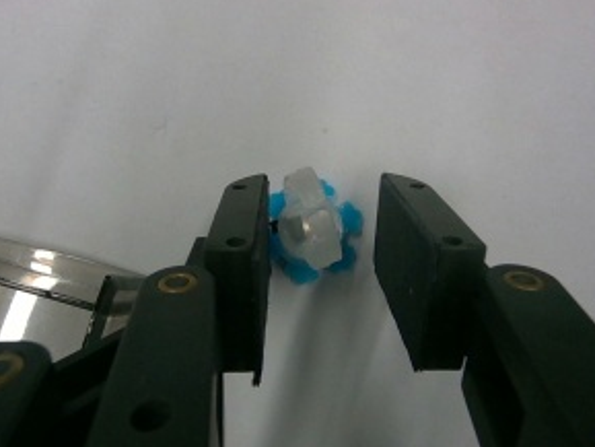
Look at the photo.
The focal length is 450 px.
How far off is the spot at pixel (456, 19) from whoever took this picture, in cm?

Somewhere near 12 cm.

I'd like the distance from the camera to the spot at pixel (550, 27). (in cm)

Somewhere near 12 cm.

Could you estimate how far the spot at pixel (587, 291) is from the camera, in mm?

110 mm, roughly.

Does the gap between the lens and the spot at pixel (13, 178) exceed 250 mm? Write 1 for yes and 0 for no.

0

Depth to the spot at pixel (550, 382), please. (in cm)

About 5 cm.

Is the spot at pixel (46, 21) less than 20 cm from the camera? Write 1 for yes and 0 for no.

1

